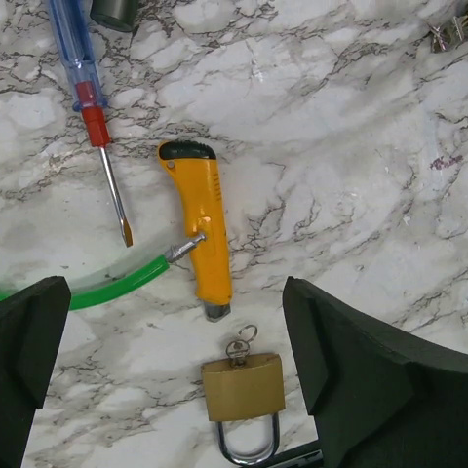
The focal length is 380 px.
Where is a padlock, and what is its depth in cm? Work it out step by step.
Location: (244, 385)
Endpoints: (206, 401), (283, 391)
Size in pixels = sqrt((283 - 206)^2 + (401 - 391)^2) = 78 px
True size ≈ 6.4 cm
Distance from the camera = focal length * true size / size in pixels = 380 * 6.4 / 78 = 31.2 cm
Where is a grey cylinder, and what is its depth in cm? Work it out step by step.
Location: (116, 15)
Endpoints: (91, 16), (136, 16)
Size in pixels = 136 - 91 = 45 px
True size ≈ 2.8 cm
Distance from the camera = focal length * true size / size in pixels = 380 * 2.8 / 45 = 23.6 cm
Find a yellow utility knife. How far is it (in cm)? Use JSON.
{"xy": [190, 163], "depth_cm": 25.8}
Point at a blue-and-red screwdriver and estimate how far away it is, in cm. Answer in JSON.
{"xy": [66, 15], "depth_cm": 23.6}
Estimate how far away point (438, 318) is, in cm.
32.5
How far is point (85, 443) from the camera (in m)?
0.340
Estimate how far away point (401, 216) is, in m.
0.300
